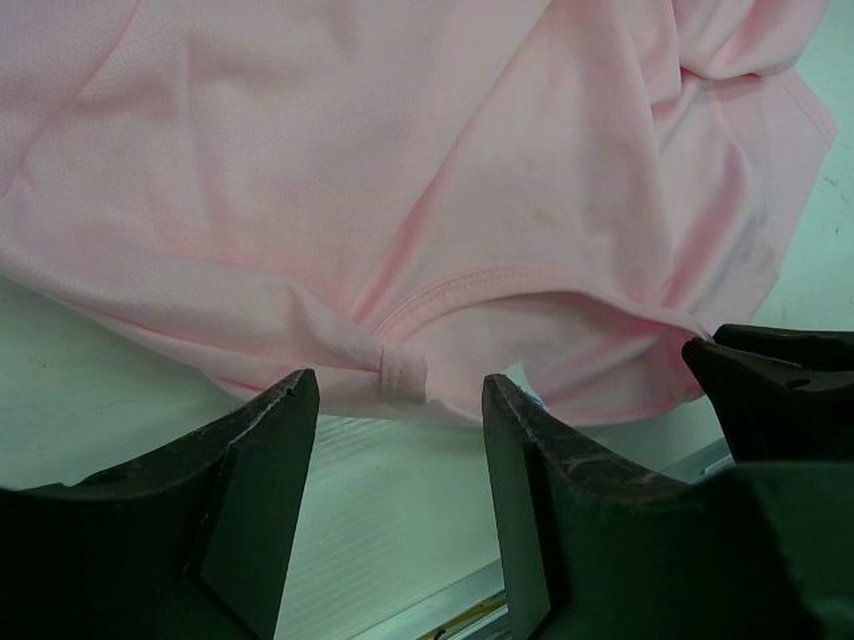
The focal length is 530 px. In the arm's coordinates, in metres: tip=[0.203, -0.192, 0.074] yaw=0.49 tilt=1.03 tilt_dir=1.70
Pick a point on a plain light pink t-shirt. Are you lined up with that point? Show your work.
Plain light pink t-shirt: at (404, 199)
Spot straight below the gripper: (332, 375)
Gap right in the image ≈ 0.031 m
Gap up in the image ≈ 0.071 m
Image right, in the arm's axes = (cos(yaw), sin(yaw)) = (cos(0.49), sin(0.49)) = (0.882, 0.471)
Image up, in the arm's axes = (-sin(yaw), cos(yaw)) = (-0.471, 0.882)
Move = gap right × image right + gap up × image up = 0.031 × (0.882, 0.471) + 0.071 × (-0.471, 0.882) = (-0.006, 0.077) m
Goal = tip + move = (0.203, -0.192) + (-0.006, 0.077) = (0.197, -0.115) m
Distance to move = √((-0.006)² + 0.077²) = 0.077 m
Lined up (within 0.02 m)? 0.077 ≥ 0.02, so no
